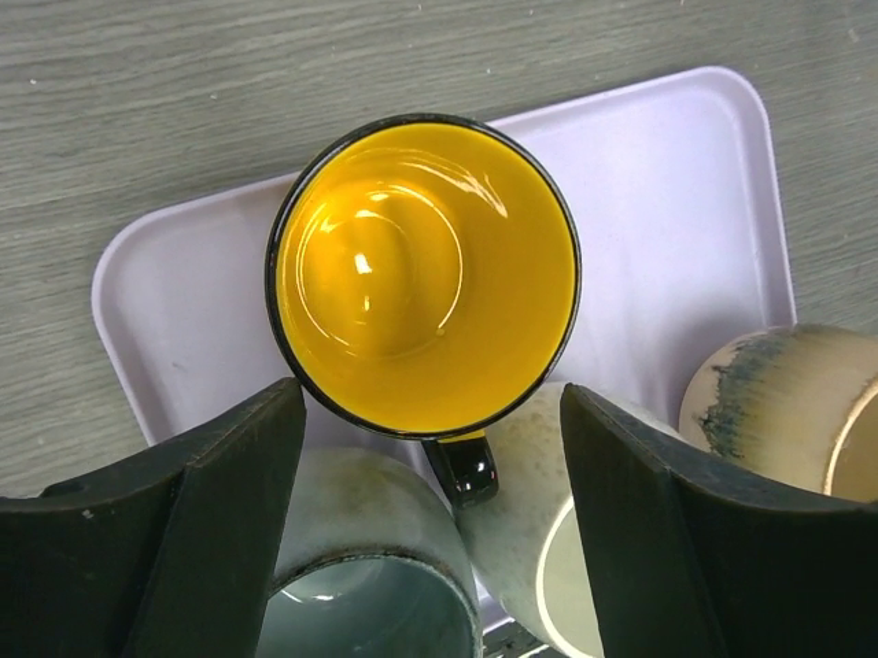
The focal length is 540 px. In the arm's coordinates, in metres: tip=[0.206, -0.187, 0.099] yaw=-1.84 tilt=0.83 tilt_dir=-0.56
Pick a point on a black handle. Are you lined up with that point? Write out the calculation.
Black handle: at (461, 462)
Going straight down, the gripper lands at: (386, 362)
Offset right in the picture ≈ 0.015 m
Offset up in the picture ≈ -0.027 m
Picture right, in the arm's axes = (cos(yaw), sin(yaw)) = (cos(-1.84), sin(-1.84)) = (-0.266, -0.964)
Picture up, in the arm's axes = (-sin(yaw), cos(yaw)) = (0.964, -0.266)
Move = offset right × picture right + offset up × picture up = 0.015 × (-0.266, -0.964) + (-0.027) × (0.964, -0.266) = (-0.030, -0.007) m
Target = tip + move = (0.206, -0.187) + (-0.030, -0.007) = (0.176, -0.194) m
Length of the move = √((-0.030)² + (-0.007)²) = 0.031 m
Lined up (within 0.02 m)? 0.031 ≥ 0.02, so no
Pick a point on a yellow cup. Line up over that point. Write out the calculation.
Yellow cup: at (421, 263)
Going straight down, the gripper lands at: (386, 362)
Offset right in the picture ≈ 0.015 m
Offset up in the picture ≈ 0.037 m
Picture right, in the arm's axes = (cos(yaw), sin(yaw)) = (cos(-1.84), sin(-1.84)) = (-0.266, -0.964)
Picture up, in the arm's axes = (-sin(yaw), cos(yaw)) = (0.964, -0.266)
Move = offset right × picture right + offset up × picture up = 0.015 × (-0.266, -0.964) + 0.037 × (0.964, -0.266) = (0.032, -0.024) m
Target = tip + move = (0.206, -0.187) + (0.032, -0.024) = (0.238, -0.211) m
Length of the move = √(0.032² + (-0.024)²) = 0.040 m
Lined up to begin with (within 0.02 m)? 0.040 ≥ 0.02, so no
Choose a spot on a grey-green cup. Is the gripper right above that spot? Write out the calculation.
Grey-green cup: at (373, 572)
Going straight down, the gripper lands at: (386, 362)
Offset right in the picture ≈ -0.003 m
Offset up in the picture ≈ -0.089 m
Picture right, in the arm's axes = (cos(yaw), sin(yaw)) = (cos(-1.84), sin(-1.84)) = (-0.266, -0.964)
Picture up, in the arm's axes = (-sin(yaw), cos(yaw)) = (0.964, -0.266)
Move = offset right × picture right + offset up × picture up = -0.003 × (-0.266, -0.964) + (-0.089) × (0.964, -0.266) = (-0.085, 0.027) m
Target = tip + move = (0.206, -0.187) + (-0.085, 0.027) = (0.121, -0.160) m
Length of the move = √((-0.085)² + 0.027²) = 0.089 m
Lined up (within 0.02 m)? 0.089 ≥ 0.02, so no
